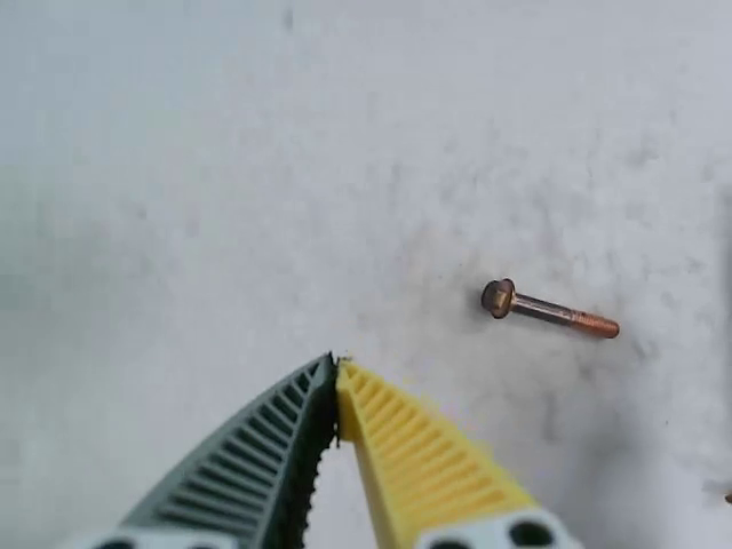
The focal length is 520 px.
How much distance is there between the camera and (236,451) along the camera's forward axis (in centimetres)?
9.6

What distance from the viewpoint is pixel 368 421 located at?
108 millimetres

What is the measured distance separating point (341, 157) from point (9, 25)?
19.8 cm

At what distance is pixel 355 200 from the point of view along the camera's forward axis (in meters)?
0.274

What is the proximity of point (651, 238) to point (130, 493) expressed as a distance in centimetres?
30.0

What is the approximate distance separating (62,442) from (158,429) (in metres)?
0.047

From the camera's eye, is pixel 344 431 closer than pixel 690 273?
Yes

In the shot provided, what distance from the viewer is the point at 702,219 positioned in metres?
0.292

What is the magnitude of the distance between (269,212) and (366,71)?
0.318 feet

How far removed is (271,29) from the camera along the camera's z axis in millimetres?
291

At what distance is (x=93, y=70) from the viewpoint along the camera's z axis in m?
0.278

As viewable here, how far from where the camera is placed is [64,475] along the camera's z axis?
0.820 ft

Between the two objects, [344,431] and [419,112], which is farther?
[419,112]

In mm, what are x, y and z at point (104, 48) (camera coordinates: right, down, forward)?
(-143, -124, 281)

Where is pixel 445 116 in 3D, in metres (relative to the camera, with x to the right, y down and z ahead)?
(0.043, -0.089, 0.287)

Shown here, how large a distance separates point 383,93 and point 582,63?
0.397 ft

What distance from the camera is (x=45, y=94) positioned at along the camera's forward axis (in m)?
0.273

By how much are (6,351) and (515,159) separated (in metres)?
0.277

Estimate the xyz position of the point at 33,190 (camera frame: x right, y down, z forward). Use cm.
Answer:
(-16.9, -4.4, 26.2)

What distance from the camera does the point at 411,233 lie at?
274 millimetres

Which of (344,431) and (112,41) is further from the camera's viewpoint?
(112,41)
